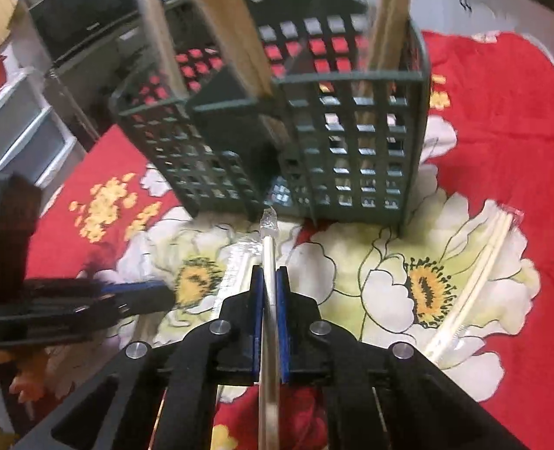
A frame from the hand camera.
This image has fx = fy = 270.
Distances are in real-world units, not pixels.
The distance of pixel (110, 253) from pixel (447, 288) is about 11 inches.
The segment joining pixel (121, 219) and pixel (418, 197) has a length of 11 inches.
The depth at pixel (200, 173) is 7 inches.
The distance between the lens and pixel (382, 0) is 3 inches.
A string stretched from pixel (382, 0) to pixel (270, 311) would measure 6 inches.
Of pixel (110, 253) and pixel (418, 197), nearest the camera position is pixel (418, 197).
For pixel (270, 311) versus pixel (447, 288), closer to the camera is pixel (270, 311).
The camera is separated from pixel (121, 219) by 10 inches.
